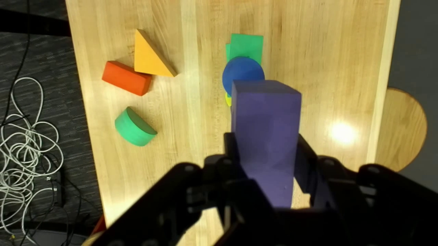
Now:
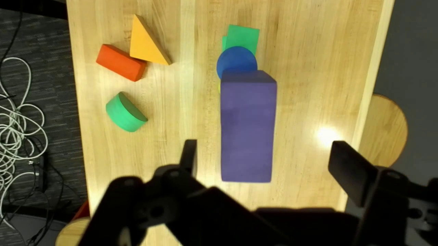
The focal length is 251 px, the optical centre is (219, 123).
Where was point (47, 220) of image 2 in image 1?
[68, 234]
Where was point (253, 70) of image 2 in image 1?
[260, 79]
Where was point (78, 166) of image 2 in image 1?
[94, 179]
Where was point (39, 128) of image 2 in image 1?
[54, 144]
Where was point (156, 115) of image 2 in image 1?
[165, 127]
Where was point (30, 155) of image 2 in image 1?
[47, 171]
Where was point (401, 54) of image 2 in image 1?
[412, 43]
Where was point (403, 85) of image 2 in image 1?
[418, 75]
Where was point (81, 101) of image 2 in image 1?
[90, 119]
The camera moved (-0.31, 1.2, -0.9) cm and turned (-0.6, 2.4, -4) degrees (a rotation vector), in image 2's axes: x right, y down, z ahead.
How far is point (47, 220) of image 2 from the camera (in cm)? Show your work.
Same point in image 1: (68, 234)
Lens distortion: small
Without the rotation = (68, 234) rotated by (0.6, -2.4, 4) degrees = (46, 222)
Disparity in y = 222 − 220 = 2 px, too small to triangulate
Depth by eye ≈ 136.3 cm
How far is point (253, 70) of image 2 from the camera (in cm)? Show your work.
Same point in image 1: (260, 79)
Lens distortion: small
Without the rotation = (260, 79) rotated by (0.6, -2.4, 4) degrees = (252, 79)
Disparity in y = 79 − 70 = 9 px, too small to triangulate
Depth by eye ≈ 23.5 cm
